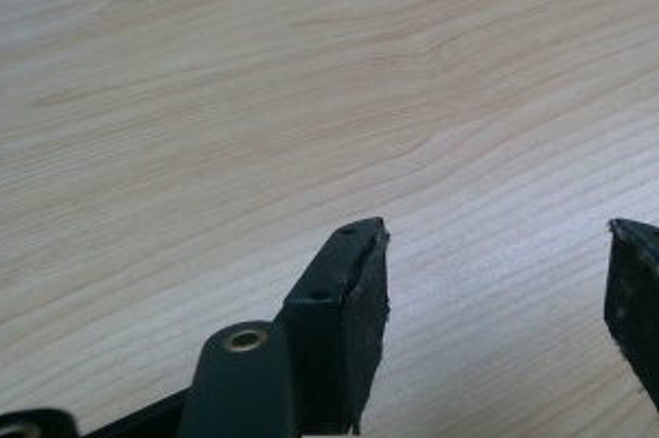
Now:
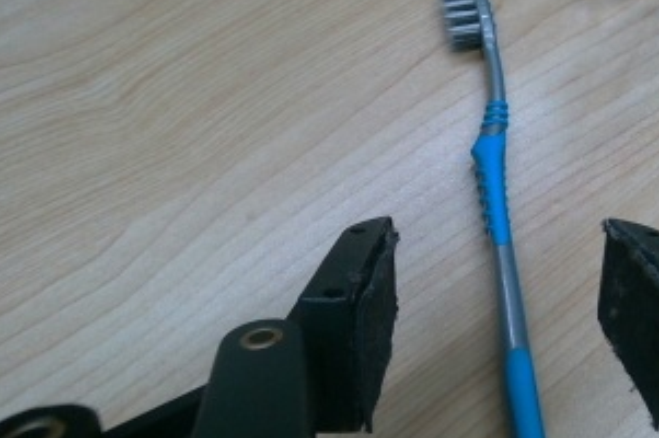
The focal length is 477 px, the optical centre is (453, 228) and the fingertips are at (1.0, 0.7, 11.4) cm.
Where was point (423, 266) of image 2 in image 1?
out of view
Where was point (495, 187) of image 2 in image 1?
out of view
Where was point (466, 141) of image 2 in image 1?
out of view
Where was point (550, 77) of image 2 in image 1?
out of view
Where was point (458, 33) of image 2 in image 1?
out of view
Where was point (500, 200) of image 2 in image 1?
out of view
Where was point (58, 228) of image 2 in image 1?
[379, 128]
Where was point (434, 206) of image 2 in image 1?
out of view
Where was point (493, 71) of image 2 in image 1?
out of view
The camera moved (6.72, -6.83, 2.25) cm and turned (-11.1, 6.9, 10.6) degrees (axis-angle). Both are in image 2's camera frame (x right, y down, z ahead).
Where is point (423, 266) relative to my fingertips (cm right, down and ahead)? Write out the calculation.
In image 1: out of view, so can't triangulate
Depth ≈ 15.2 cm
Right of the camera = (x − centre x) × depth / focal length = (423 − 453) × 15.2 / 477 = -1.0 cm
Down from the camera = (y − centre y) × depth / focal length = (266 − 228) × 15.2 / 477 = 1.2 cm
Offset = (right, down, depth) − fingertips = (-1.0, 1.2, 15.2) − (1.0, 0.7, 11.4) = (-2.0, 0.5, 3.8) cm
Between the fingers? no
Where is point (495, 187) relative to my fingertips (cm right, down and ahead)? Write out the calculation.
In image 1: out of view, so can't triangulate
Depth ≈ 14.8 cm
Right of the camera = (x − centre x) × depth / focal length = (495 − 453) × 14.8 / 477 = 1.3 cm
Down from the camera = (y − centre y) × depth / focal length = (187 − 228) × 14.8 / 477 = -1.3 cm
Offset = (right, down, depth) − fingertips = (1.3, -1.3, 14.8) − (1.0, 0.7, 11.4) = (0.3, -2.0, 3.4) cm
Between the fingers? no
